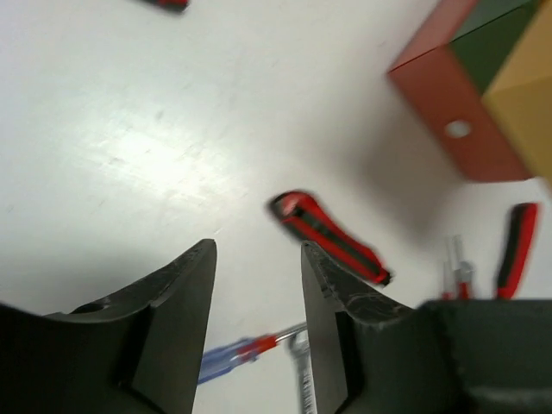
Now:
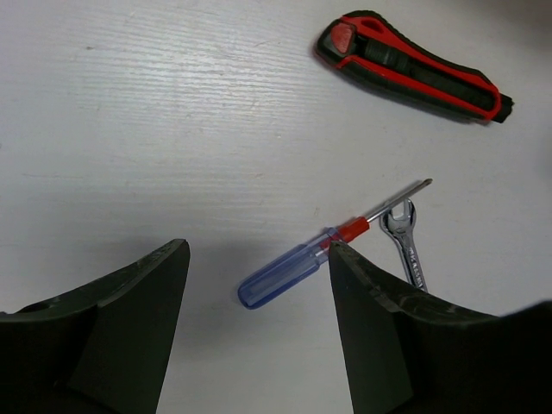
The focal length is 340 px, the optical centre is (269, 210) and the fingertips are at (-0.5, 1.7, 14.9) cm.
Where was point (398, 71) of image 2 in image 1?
[322, 234]
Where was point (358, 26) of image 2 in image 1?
[300, 199]
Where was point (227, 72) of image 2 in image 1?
[204, 203]
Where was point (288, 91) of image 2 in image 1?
[242, 228]
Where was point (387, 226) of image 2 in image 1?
[291, 347]
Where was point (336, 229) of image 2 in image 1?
[252, 340]
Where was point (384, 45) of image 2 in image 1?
[315, 215]
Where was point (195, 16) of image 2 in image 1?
[195, 162]
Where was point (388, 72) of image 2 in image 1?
[314, 234]
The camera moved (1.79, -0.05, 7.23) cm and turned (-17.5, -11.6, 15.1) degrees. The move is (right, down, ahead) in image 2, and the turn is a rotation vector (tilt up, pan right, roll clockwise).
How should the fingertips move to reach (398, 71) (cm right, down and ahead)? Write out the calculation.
In image 1: (322, 234)
Lens distortion: small, but there's too little parallax to triangulate reliably
Estimated depth: about 21.9 cm
Right of the camera: about 8.4 cm
Down from the camera: about -9.1 cm
From the fingertips = (right, down, depth) - fingertips = (8.4, -9.1, 21.9) - (-0.5, 1.7, 14.9) = (8.9, -10.8, 7.0) cm
Between the fingers? no
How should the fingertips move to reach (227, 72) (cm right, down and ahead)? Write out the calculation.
In image 1: (204, 203)
Lens distortion: small
Corrected for the turn = (204, 203) rotated by (17.5, 11.6, -15.1) degrees = (258, 106)
Disparity in y = 106 - 72 = 34 px
Pixels from centre = 106 - 210 = -104 px
Depth = (focal length * move down - pixels from centre * move ahead) / disparity = (340 * (-0.05) - (-104) * 7.23) / 34 = (-17 - (-751.92)) / 34 = 734.92 / 34 = 21.6 cm
Right of the camera = (x - centre x) * depth / focal length = (227 - 269) * 21.6 / 340 = -2.7 cm
Down from the camera = (y - centre y) * depth / focal length = (72 - 210) * 21.6 / 340 = -8.8 cm
From the fingertips = (right, down, depth) - fingertips = (-2.7, -8.8, 21.6) - (-0.5, 1.7, 14.9) = (-2.2, -10.5, 6.7) cm
Between the fingers? no
